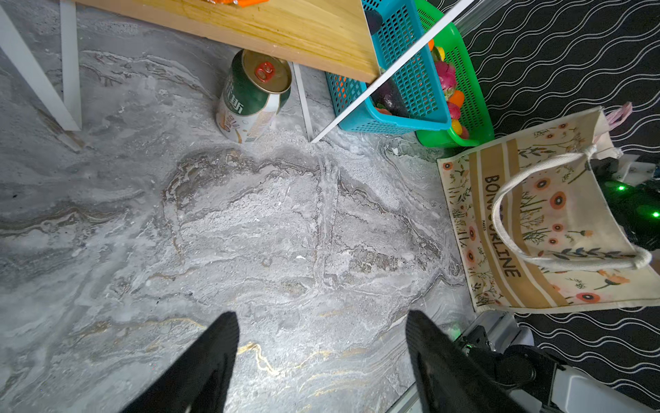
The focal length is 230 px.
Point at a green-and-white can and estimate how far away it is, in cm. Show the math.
Pixel: (257, 88)
Endpoints: (223, 89), (281, 107)
Size in pixels = √((281 - 223)² + (107 - 89)²) = 61 px
Real size ≈ 6.4 cm
Depth = focal length × real size / size in pixels = 230 × 6.4 / 61 = 24.1 cm
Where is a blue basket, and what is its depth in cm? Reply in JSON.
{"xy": [416, 78], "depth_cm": 52.7}
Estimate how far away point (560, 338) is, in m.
0.582
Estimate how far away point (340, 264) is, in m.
0.369
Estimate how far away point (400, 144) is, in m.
0.548
